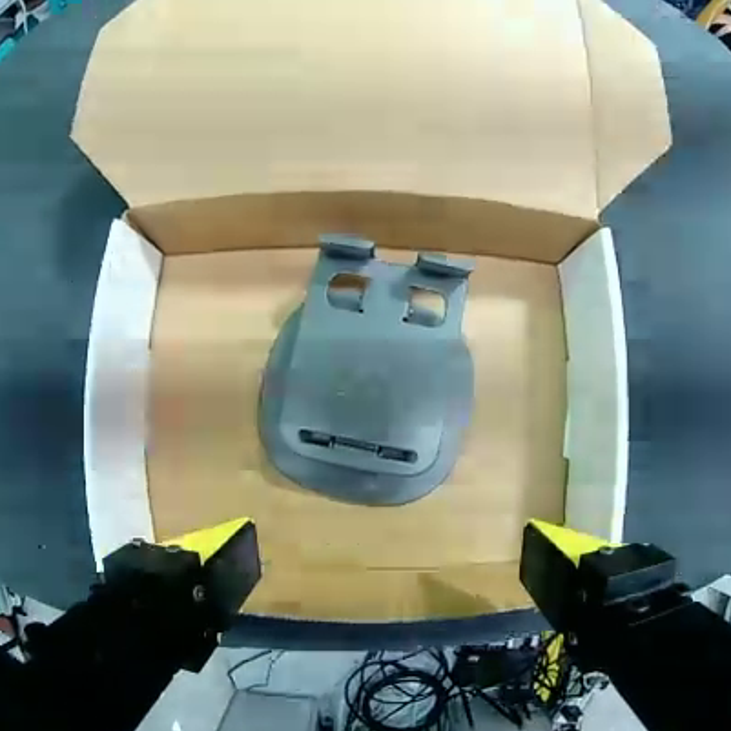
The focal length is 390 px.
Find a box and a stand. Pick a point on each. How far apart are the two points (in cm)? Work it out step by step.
Box: pixel (117, 398), depth ≈ 13.2 cm
Stand: pixel (365, 398), depth ≈ 13.3 cm
Difference across the image ≈ 10.6 cm
Depth difference = 13.3 − 13.2 = 0.1 cm
Straight-line distance = √(difference across the image² + depth difference²) = √(10.6² + 0.1²) = 10.6 cm
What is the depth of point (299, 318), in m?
0.135
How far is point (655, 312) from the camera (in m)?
0.166
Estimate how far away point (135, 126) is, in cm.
9.7
